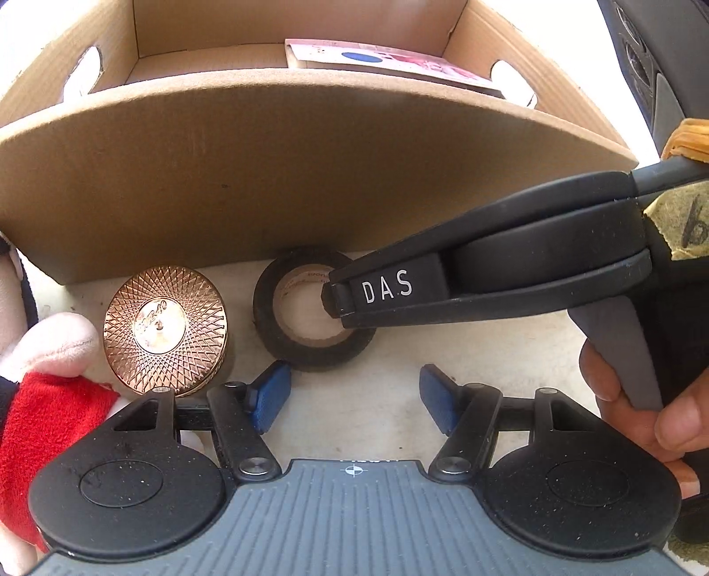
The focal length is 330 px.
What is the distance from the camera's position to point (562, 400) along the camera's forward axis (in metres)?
0.084

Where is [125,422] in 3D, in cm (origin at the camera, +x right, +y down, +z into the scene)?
(-6.5, 3.5, 7.1)

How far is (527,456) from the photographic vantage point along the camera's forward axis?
2.43 inches

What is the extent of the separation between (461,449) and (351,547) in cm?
3.7

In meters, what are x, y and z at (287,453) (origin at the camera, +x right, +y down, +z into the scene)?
(-0.033, 0.073, 0.141)

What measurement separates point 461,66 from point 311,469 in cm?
39.9

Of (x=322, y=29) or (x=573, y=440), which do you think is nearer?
(x=573, y=440)

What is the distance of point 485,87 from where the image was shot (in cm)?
24.1

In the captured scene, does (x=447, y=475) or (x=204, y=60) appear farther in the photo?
(x=204, y=60)

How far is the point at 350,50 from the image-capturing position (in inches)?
9.83

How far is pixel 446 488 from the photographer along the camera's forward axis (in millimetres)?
57

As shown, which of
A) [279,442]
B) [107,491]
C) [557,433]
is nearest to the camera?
[107,491]

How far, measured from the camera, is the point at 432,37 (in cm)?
29.0

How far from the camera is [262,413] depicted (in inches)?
4.06

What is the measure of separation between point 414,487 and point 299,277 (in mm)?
124

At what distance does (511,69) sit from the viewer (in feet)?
0.748
